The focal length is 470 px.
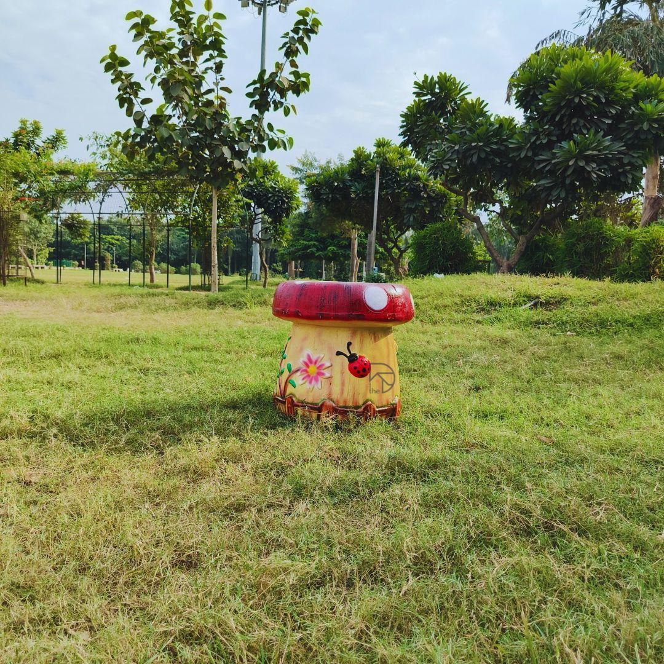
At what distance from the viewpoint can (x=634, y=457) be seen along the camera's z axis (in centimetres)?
215

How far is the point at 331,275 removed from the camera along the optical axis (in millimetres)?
28172

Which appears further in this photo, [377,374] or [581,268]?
[581,268]

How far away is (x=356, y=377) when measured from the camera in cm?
258

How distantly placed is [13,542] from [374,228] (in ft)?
48.3

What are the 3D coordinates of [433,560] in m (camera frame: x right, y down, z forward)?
(0.31, 0.70, 1.42)

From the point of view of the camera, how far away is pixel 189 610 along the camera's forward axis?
3.92 feet

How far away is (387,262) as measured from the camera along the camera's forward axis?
24.3 meters

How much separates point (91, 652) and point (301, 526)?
0.68 metres

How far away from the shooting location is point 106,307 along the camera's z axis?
816 cm

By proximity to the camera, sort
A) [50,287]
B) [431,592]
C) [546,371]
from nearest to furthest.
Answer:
[431,592], [546,371], [50,287]

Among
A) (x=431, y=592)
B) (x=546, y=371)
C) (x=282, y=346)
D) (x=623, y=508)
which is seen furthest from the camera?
(x=282, y=346)

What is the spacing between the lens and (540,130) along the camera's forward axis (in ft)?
33.0

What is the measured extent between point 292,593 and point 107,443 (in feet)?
4.58

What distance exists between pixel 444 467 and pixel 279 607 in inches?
41.4

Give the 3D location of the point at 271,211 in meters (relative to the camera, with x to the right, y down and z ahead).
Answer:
(-2.23, -4.44, 17.14)

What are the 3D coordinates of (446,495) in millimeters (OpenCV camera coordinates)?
(442, 632, 1806)

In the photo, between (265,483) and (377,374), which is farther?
(377,374)

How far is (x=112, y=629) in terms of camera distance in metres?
1.13

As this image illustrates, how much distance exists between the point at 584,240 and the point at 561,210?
1.93 m

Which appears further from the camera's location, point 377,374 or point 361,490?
point 377,374

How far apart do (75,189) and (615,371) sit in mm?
16758

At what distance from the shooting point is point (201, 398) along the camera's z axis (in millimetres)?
3057
